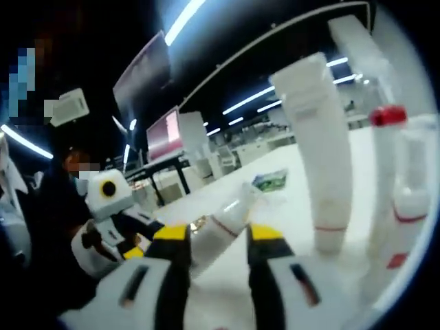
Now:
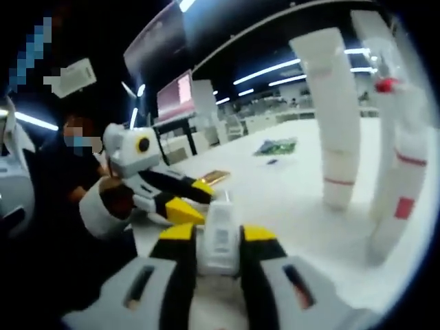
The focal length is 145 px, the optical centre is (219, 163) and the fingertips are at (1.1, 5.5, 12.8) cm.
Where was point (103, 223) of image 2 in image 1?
[94, 261]
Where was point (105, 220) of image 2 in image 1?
[95, 259]
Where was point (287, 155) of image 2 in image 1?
[279, 191]
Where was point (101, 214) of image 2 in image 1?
[91, 253]
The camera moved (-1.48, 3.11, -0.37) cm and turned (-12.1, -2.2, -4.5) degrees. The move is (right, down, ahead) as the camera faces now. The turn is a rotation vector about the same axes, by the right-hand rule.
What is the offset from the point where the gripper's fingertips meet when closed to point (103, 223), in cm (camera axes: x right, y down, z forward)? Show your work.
Match in image 1: (94, 261)
Lens distortion: too large to triangulate
Depth ≈ 18.6 cm
Right of the camera ≈ -21.5 cm
Down from the camera ≈ 11.2 cm
From the fingertips = (right, down, depth) - fingertips = (-21.5, 11.2, 18.6) - (1.1, 5.5, 12.8) = (-22.6, 5.7, 5.8) cm
Would closing now pinch that exact spot? no
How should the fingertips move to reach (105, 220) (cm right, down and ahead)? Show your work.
Match in image 1: (95, 259)
Lens distortion: too large to triangulate
Depth ≈ 18.8 cm
Right of the camera ≈ -20.9 cm
Down from the camera ≈ 10.6 cm
From the fingertips = (right, down, depth) - fingertips = (-20.9, 10.6, 18.8) - (1.1, 5.5, 12.8) = (-22.0, 5.1, 6.0) cm
Would closing now pinch that exact spot? no
